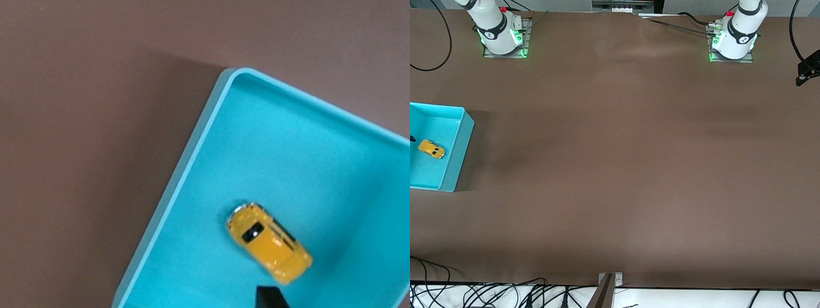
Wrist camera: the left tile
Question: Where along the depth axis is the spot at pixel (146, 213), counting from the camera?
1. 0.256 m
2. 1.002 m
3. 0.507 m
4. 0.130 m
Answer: 3. 0.507 m

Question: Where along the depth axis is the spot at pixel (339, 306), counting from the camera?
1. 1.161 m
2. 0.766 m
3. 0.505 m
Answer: 3. 0.505 m

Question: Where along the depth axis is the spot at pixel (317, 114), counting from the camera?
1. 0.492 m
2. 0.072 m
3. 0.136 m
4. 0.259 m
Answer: 1. 0.492 m

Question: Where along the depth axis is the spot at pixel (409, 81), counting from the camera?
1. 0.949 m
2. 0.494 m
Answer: 2. 0.494 m

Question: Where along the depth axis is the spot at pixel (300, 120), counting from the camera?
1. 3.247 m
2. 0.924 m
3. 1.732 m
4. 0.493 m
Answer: 4. 0.493 m

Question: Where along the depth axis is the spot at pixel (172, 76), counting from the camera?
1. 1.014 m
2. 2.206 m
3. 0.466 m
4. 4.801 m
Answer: 3. 0.466 m

